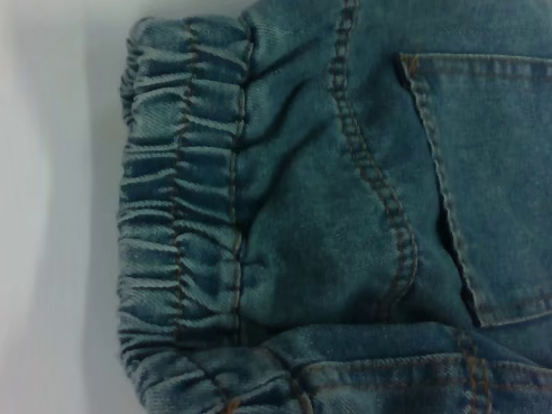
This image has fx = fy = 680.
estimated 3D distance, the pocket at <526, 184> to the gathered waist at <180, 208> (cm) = 17.4
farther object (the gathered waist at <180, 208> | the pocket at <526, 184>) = pocket
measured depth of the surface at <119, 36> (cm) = 23.4
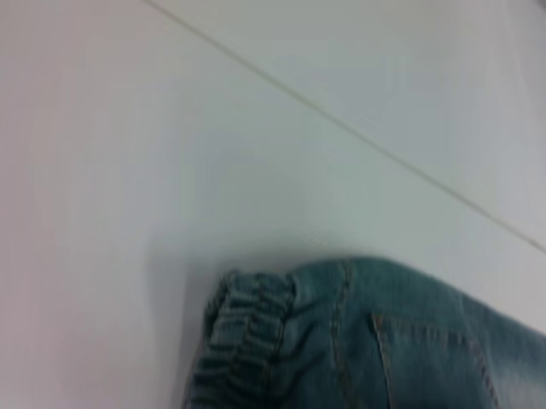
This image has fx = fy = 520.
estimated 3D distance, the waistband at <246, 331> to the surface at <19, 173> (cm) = 13.0
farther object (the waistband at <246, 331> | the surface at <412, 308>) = surface at <412, 308>
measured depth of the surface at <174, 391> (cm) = 24.4
